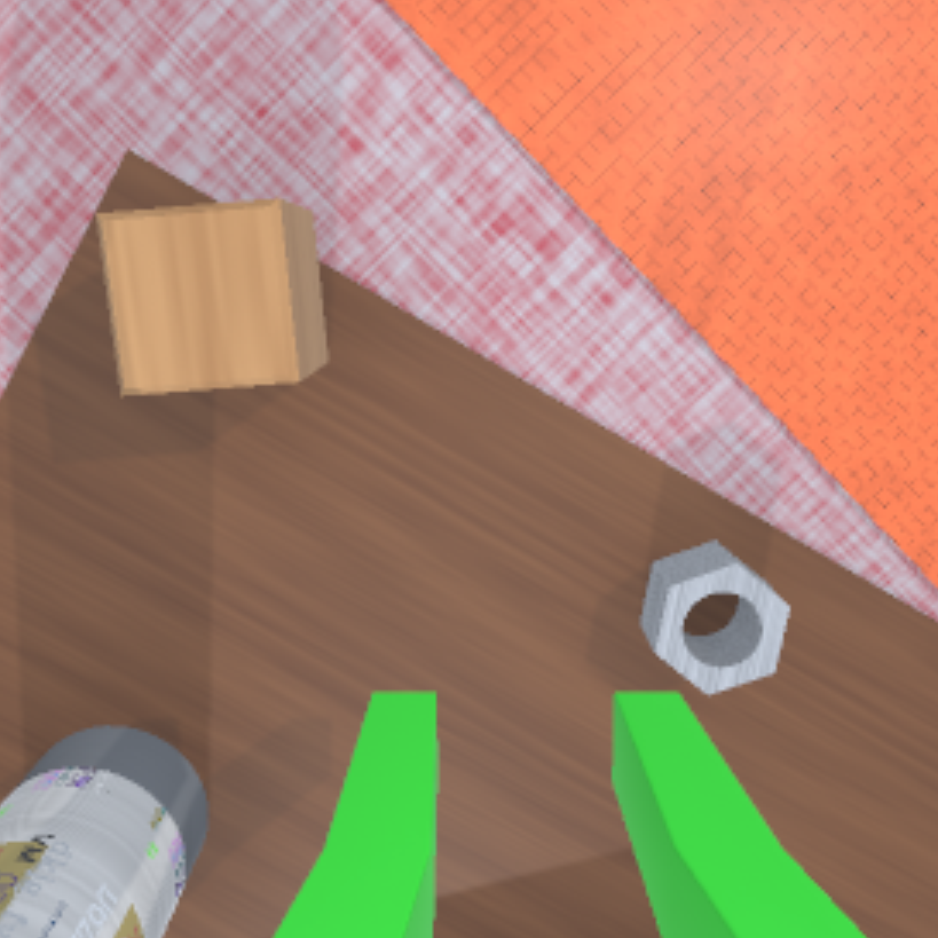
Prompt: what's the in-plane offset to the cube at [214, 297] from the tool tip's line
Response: Translate 5 centimeters left and 6 centimeters up.

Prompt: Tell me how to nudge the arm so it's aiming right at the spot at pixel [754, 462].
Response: I'd say 6 centimeters right and 2 centimeters up.

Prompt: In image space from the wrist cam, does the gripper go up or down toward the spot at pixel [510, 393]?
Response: The answer is up.

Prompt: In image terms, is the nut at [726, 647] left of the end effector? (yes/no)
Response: no

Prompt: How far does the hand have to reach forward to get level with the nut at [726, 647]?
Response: Looks like 6 centimeters.

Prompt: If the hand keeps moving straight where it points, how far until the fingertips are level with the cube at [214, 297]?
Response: Approximately 3 centimeters.

